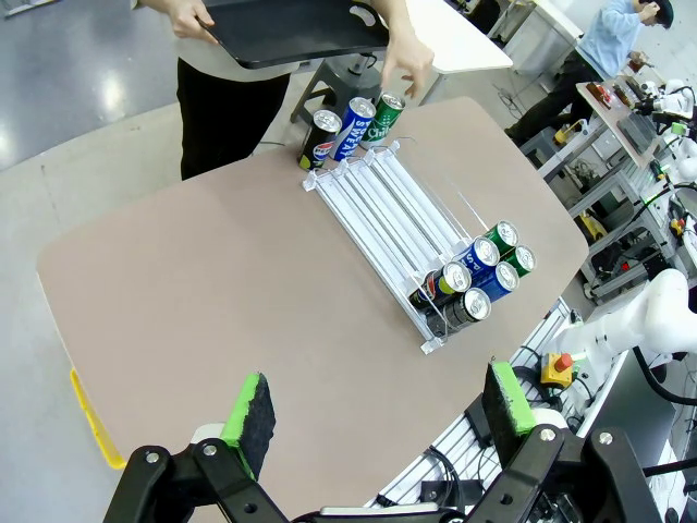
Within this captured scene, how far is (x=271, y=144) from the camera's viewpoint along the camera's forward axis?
1889mm

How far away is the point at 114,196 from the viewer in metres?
1.435

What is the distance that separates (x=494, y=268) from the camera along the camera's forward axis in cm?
61.2

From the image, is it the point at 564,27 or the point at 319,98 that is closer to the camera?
the point at 319,98

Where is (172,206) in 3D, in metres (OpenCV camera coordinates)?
(-0.288, -0.099, 0.600)

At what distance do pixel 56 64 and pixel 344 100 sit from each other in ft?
5.536

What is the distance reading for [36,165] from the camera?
4.373 ft

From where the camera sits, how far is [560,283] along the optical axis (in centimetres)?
88.2

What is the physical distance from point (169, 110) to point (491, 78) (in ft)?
8.789

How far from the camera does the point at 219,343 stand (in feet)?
1.780

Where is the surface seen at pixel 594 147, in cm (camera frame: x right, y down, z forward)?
(231.9, -112.1, 310.0)

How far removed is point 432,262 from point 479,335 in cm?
16.8

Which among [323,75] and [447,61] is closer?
[447,61]

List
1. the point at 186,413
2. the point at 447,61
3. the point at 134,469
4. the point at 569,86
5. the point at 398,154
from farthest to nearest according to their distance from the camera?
the point at 569,86 > the point at 447,61 > the point at 398,154 > the point at 186,413 > the point at 134,469

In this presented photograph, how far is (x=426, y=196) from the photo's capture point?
2.664ft

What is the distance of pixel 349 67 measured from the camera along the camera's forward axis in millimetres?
1706

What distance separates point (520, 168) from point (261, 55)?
78.0cm

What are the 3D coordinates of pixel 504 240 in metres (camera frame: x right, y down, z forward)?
(0.270, -0.045, 0.643)

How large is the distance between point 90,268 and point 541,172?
2.291 metres

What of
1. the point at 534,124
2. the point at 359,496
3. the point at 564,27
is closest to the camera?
the point at 359,496

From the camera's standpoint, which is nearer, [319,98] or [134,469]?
[134,469]

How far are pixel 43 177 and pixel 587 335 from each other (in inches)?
82.27

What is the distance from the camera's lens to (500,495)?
0.076 meters
